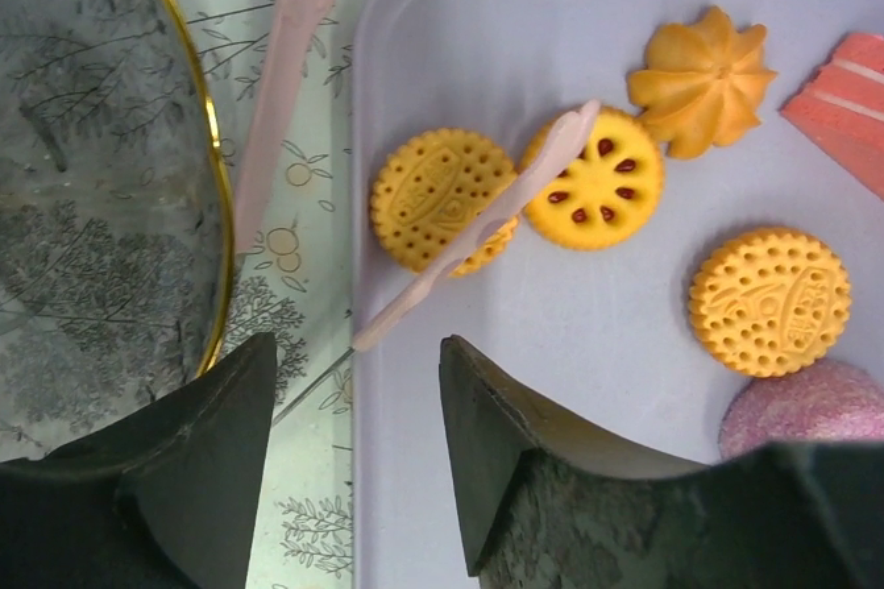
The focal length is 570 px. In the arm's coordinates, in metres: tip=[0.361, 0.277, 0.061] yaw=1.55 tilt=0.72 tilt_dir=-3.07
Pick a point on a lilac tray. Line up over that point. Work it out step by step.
Lilac tray: at (600, 332)
Where the gripper would land: (370, 309)
Offset right in the image ≈ 0.080 m
Offset up in the image ≈ -0.007 m
Image right, in the arm's axes = (cos(yaw), sin(yaw)) = (cos(1.55), sin(1.55)) = (0.021, 1.000)
Image up, in the arm's axes = (-sin(yaw), cos(yaw)) = (-1.000, 0.021)
Move = offset right · image right + offset up · image up = 0.080 · (0.021, 1.000) + (-0.007) · (-1.000, 0.021) = (0.009, 0.080) m
New position = tip + move = (0.361, 0.277) + (0.009, 0.080) = (0.370, 0.357) m
Distance to move = √(0.009² + 0.080²) = 0.081 m
Lined up to begin with (within 0.02 m)? 0.081 ≥ 0.02, so no
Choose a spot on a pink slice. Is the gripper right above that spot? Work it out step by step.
Pink slice: at (863, 103)
Where the gripper would land: (370, 309)
Offset right in the image ≈ 0.147 m
Offset up in the image ≈ 0.066 m
Image right, in the arm's axes = (cos(yaw), sin(yaw)) = (cos(1.55), sin(1.55)) = (0.021, 1.000)
Image up, in the arm's axes = (-sin(yaw), cos(yaw)) = (-1.000, 0.021)
Move = offset right · image right + offset up · image up = 0.147 · (0.021, 1.000) + 0.066 · (-1.000, 0.021) = (-0.063, 0.148) m
New position = tip + move = (0.361, 0.277) + (-0.063, 0.148) = (0.298, 0.425) m
Distance to move = √((-0.063)² + 0.148²) = 0.161 m
Lined up (within 0.02 m)? 0.161 ≥ 0.02, so no
